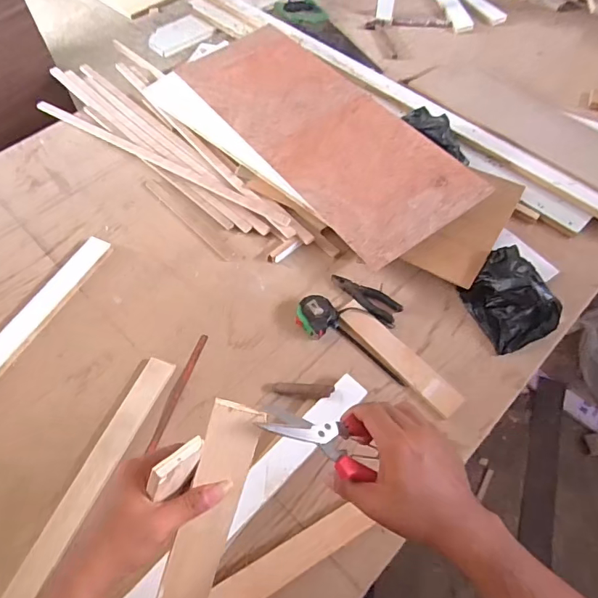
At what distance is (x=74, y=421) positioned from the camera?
0.782 m

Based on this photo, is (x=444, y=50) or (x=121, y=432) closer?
(x=121, y=432)

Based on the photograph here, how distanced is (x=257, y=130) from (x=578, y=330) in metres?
1.352

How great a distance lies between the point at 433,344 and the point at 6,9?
1.740 m

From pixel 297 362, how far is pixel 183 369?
205mm

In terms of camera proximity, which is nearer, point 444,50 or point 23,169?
point 23,169

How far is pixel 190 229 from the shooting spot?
39.91 inches

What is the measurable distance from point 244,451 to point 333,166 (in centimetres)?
74.1

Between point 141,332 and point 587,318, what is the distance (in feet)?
5.151

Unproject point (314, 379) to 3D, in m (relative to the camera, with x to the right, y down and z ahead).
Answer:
(0.028, 0.143, 0.840)

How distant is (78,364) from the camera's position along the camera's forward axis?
83.9cm

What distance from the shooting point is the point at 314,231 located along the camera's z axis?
99.8 centimetres

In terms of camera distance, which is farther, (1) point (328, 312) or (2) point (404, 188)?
(2) point (404, 188)

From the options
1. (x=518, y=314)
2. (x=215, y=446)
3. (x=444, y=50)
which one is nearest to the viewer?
(x=215, y=446)

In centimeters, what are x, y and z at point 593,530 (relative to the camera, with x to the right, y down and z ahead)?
(86.5, 68.0, 138.7)

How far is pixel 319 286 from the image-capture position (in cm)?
93.3

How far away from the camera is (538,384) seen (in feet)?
5.344

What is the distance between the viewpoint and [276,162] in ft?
3.478

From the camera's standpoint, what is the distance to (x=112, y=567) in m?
0.388

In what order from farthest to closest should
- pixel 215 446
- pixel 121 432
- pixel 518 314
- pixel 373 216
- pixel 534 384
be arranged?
pixel 534 384
pixel 373 216
pixel 518 314
pixel 121 432
pixel 215 446

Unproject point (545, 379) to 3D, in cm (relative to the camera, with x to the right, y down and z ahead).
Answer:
(85.2, 28.0, 163.1)

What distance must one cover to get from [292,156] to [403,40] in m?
0.644

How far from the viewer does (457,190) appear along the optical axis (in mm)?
966
